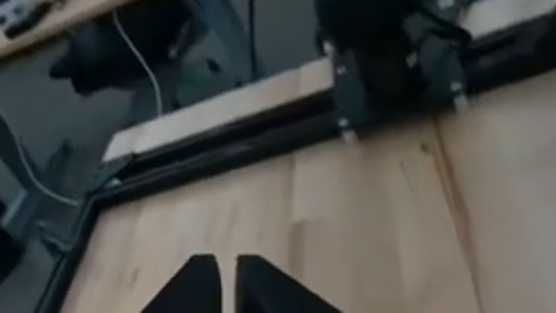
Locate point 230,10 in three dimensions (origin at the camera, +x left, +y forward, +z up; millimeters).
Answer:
(193, 2508, 559)

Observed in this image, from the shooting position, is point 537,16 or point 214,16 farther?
point 214,16

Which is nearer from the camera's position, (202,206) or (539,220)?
(539,220)

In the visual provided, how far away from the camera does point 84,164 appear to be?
2.831m

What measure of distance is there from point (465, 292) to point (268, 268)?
404 millimetres

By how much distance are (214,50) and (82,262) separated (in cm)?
207.4

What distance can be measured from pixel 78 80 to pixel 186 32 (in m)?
0.502

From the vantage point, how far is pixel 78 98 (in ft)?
11.088

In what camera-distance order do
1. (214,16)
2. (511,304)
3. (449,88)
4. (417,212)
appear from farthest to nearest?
(214,16)
(449,88)
(417,212)
(511,304)

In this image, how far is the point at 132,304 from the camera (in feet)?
1.971

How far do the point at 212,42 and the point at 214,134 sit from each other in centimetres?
198.5

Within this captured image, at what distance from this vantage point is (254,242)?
60.8 cm

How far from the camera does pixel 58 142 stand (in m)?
3.086

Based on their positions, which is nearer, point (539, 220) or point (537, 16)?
point (539, 220)

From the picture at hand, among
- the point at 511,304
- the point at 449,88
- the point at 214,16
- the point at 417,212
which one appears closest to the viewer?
the point at 511,304

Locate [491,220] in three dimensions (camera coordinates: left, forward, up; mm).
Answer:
(-159, 520, -49)

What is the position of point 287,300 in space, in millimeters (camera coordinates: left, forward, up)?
(-1, 87, -19)

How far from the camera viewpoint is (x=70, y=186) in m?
2.750

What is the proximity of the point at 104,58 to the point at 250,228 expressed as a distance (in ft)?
6.698

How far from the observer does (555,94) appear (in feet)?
2.015

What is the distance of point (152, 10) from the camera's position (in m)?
2.428

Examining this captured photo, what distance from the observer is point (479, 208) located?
534 mm

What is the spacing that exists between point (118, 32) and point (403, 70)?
1.897 m
